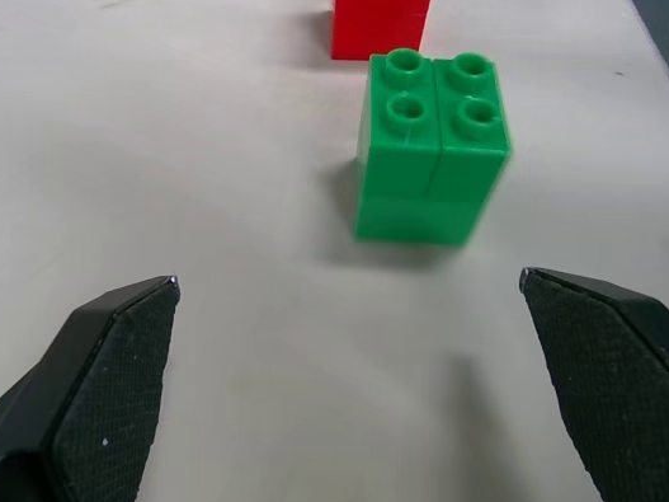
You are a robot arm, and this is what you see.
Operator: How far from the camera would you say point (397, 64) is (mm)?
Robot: 122 millimeters
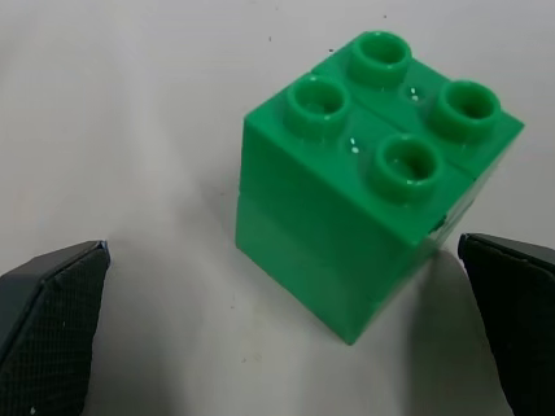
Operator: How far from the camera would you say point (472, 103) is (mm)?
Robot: 84 millimeters
